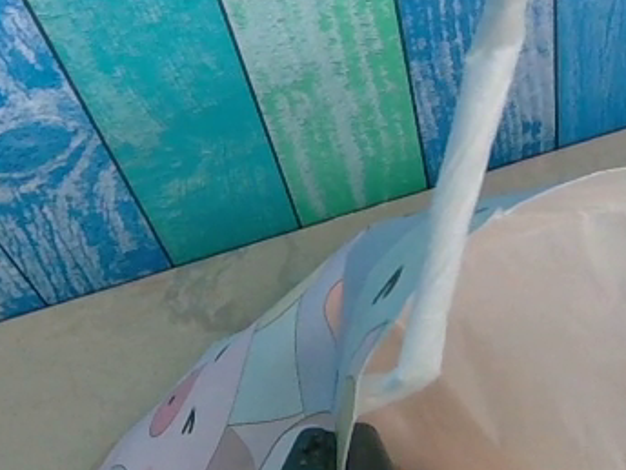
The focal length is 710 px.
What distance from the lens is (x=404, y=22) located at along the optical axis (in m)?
0.412

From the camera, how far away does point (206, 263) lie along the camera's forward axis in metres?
0.483

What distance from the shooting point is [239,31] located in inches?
15.74

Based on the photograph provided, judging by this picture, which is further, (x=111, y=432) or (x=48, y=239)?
(x=48, y=239)

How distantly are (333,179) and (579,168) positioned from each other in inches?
6.38

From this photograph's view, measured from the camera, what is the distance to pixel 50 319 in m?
0.483

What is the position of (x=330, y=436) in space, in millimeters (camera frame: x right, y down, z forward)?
(2, 25, 88)

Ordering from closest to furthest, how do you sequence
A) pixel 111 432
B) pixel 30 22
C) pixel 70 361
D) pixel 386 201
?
pixel 30 22, pixel 111 432, pixel 70 361, pixel 386 201

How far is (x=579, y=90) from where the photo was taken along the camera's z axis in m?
0.466

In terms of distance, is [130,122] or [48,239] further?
[48,239]

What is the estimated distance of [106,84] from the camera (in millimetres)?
408

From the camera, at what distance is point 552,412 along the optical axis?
14.2 cm

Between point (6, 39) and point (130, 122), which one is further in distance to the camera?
point (130, 122)

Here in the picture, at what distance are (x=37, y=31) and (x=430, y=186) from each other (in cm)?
26.9

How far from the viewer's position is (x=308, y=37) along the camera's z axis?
409 mm

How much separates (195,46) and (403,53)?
0.405ft

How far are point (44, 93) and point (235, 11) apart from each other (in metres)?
0.119

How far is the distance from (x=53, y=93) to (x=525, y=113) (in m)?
0.297

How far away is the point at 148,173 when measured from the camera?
45.5cm

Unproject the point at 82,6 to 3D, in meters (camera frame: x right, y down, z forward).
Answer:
(-0.121, -0.121, 0.374)

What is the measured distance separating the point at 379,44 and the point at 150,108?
14.2cm

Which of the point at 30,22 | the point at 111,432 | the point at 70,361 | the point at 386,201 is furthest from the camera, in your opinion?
the point at 386,201

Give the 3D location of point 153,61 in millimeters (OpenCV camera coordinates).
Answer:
(-90, -99, 403)
